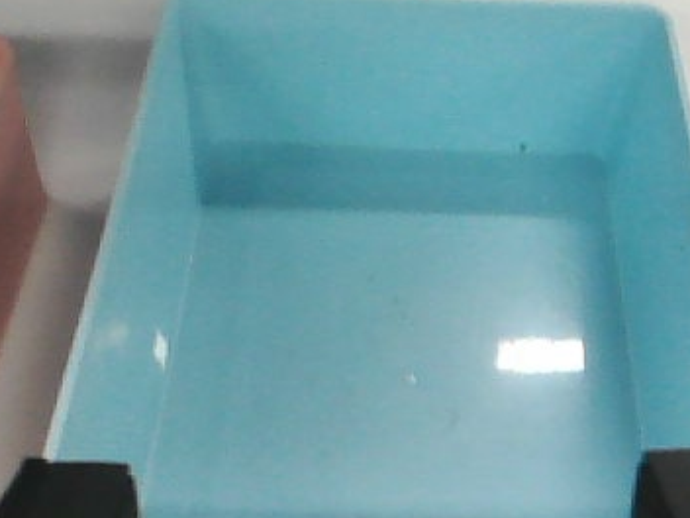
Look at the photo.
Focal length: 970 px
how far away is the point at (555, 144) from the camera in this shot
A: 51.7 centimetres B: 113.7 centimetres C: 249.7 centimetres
A
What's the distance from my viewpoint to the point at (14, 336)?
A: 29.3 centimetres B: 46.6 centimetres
B
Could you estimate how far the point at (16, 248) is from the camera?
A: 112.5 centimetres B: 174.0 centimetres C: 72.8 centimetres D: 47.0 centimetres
D
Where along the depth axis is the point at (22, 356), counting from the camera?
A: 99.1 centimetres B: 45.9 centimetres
B
